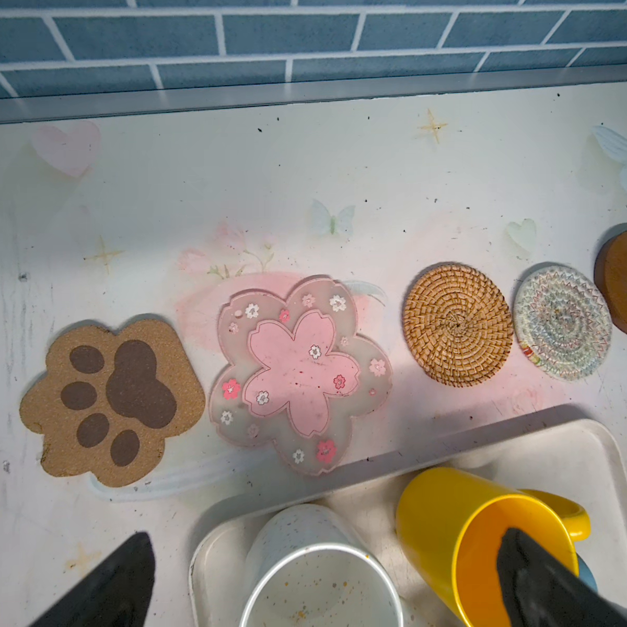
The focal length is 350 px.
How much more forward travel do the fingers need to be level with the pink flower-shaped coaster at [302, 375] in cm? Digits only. 18.8
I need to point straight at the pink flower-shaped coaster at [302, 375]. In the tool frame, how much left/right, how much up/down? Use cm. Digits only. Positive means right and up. -2.1, -7.8
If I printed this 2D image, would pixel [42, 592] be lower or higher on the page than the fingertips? lower
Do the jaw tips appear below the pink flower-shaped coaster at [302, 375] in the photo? yes
